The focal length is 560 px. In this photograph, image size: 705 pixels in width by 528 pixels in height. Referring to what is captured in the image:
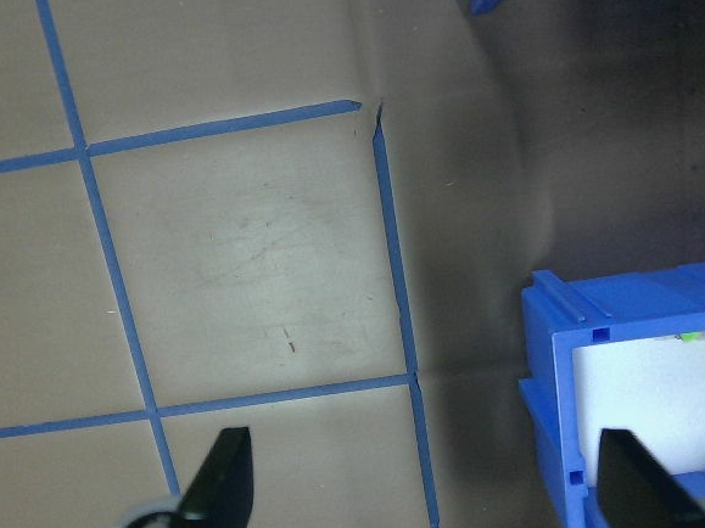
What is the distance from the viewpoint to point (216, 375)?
0.510m

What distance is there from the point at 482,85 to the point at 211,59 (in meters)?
0.214

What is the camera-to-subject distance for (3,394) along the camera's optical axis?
20.83 inches

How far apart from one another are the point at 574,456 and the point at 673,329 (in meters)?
0.101

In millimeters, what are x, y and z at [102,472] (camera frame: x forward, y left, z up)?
(542, 237, -198)

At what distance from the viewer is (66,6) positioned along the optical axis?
0.442 meters

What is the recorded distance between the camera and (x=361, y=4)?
42.8 centimetres

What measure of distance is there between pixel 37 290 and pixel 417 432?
1.179 ft

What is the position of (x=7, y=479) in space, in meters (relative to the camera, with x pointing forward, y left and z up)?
(0.551, 0.332, -0.208)

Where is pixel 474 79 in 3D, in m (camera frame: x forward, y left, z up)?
(0.435, -0.095, 0.144)

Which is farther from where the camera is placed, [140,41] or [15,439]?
[15,439]

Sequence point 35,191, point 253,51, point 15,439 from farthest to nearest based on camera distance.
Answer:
point 15,439 > point 35,191 > point 253,51

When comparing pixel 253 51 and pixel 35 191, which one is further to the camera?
pixel 35 191

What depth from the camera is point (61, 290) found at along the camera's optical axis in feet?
1.640

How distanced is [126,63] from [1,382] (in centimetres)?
31.3

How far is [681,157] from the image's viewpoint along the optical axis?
0.438m

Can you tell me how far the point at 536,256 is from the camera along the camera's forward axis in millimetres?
465

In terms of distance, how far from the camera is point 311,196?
0.466 metres

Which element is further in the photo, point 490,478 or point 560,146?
point 490,478

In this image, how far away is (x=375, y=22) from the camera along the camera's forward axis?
1.411ft

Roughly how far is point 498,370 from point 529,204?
0.147m

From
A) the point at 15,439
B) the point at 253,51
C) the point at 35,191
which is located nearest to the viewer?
the point at 253,51

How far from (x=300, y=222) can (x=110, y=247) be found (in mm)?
165
